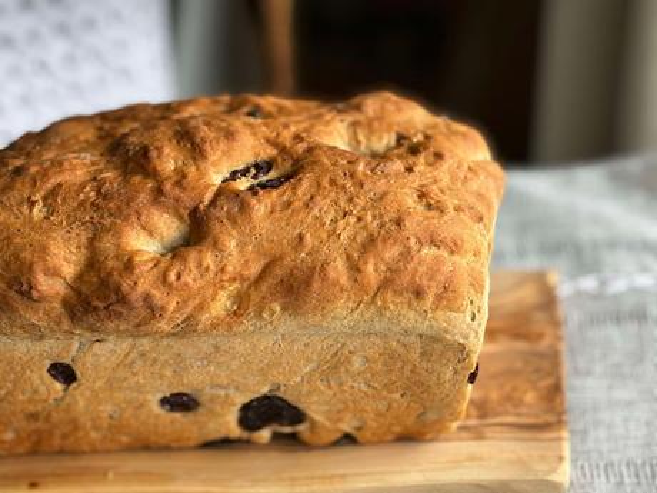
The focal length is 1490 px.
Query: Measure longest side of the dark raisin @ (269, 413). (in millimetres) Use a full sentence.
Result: The physical length of the dark raisin @ (269, 413) comes to roughly 18mm.
